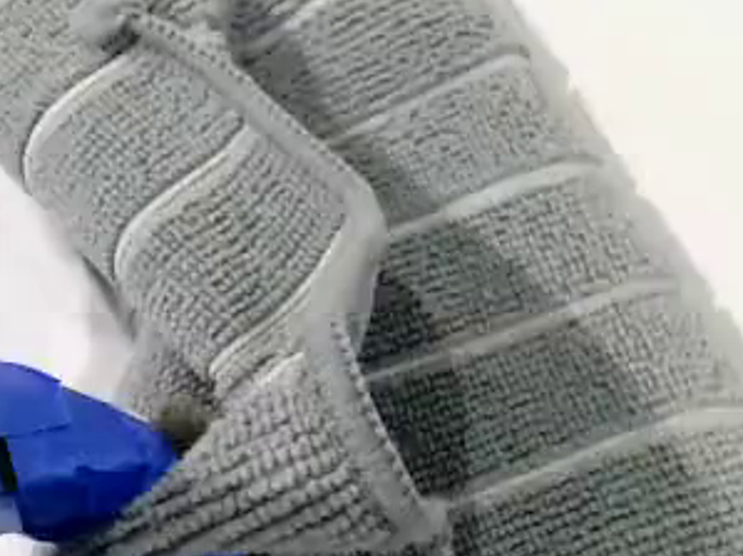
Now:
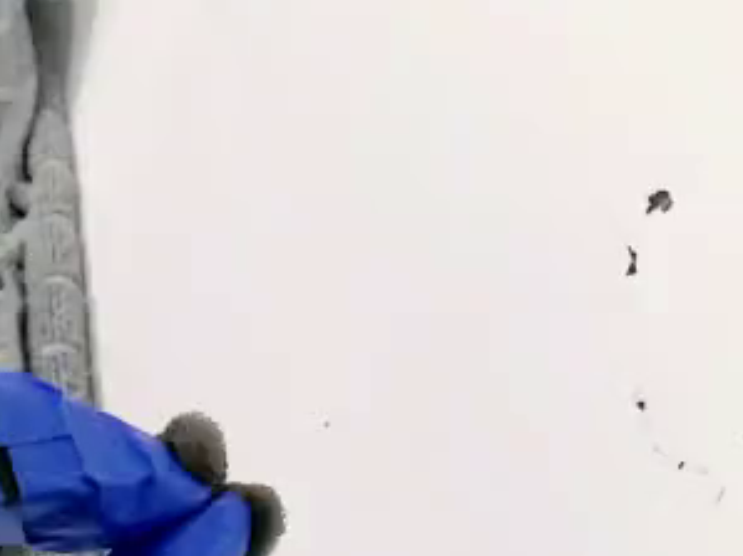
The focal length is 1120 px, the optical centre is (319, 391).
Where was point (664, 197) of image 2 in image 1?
out of view
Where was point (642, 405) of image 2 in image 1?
out of view
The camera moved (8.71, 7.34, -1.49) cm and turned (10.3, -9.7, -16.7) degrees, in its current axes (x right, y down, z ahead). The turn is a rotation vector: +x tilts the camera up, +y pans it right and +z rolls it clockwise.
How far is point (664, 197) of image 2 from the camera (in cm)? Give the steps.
Match in image 1: out of view, so can't triangulate
Depth by eye ≈ 15.0 cm
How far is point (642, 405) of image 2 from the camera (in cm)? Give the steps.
Match in image 1: out of view, so can't triangulate
Depth by eye ≈ 14.2 cm
